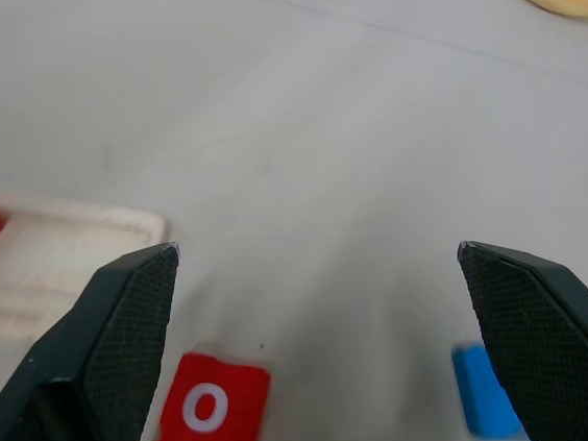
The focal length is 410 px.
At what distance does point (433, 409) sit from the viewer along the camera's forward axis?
13.2 cm

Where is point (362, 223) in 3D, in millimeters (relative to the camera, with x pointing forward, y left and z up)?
(175, -28, -1)

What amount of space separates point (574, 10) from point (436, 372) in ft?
0.982

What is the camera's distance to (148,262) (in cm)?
8.1

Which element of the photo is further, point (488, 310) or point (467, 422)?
point (467, 422)

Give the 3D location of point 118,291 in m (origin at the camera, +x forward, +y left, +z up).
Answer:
(0.069, 0.030, -0.012)

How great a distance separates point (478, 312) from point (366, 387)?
0.182 ft

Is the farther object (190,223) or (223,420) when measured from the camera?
(190,223)

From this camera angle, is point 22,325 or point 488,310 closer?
point 488,310

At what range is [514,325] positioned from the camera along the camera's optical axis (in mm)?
81

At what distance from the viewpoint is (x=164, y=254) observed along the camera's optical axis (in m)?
0.091

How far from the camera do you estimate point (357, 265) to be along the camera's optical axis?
0.533 feet

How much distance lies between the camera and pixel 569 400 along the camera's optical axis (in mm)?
67

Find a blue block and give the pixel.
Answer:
(487,392)

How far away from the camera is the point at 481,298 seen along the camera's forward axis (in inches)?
3.72

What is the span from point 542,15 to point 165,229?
12.24 inches

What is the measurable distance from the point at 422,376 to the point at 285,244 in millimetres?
69

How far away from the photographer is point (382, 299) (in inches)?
6.05
